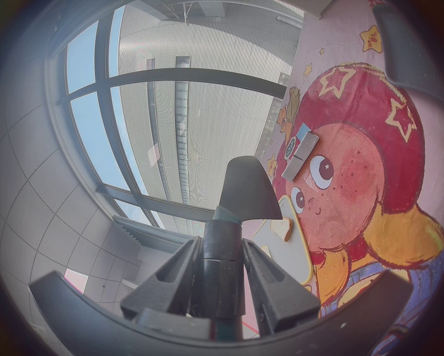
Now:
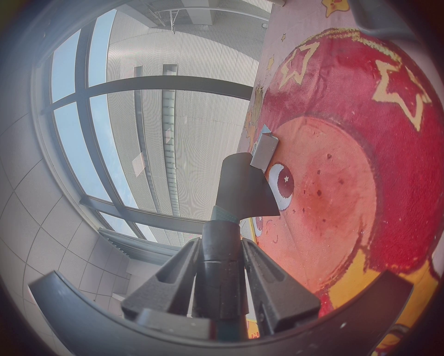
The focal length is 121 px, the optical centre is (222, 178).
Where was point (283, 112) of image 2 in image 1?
[323, 116]
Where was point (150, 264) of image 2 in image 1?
[160, 252]
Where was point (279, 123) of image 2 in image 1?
[319, 125]
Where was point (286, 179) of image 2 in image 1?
[326, 166]
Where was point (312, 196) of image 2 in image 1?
[348, 177]
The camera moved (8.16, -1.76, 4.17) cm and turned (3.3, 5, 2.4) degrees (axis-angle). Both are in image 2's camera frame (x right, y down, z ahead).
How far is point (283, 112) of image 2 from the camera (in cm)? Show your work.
In image 1: (323, 116)
Lens distortion: too large to triangulate
Depth by eye ≈ 14.8 cm
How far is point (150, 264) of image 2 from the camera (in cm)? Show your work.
In image 1: (160, 252)
Lens distortion: too large to triangulate
Depth by eye ≈ 265.3 cm
